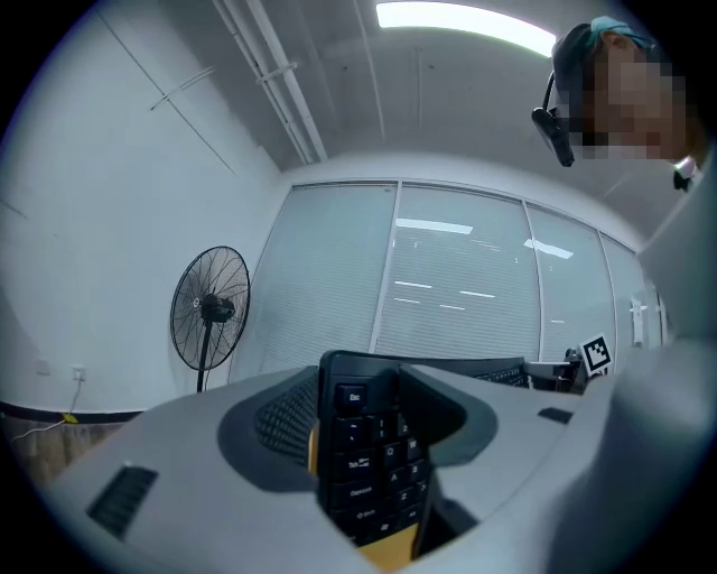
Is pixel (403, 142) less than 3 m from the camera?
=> yes
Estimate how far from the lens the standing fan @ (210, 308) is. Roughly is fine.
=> about 0.81 m
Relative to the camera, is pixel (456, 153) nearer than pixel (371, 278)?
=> no
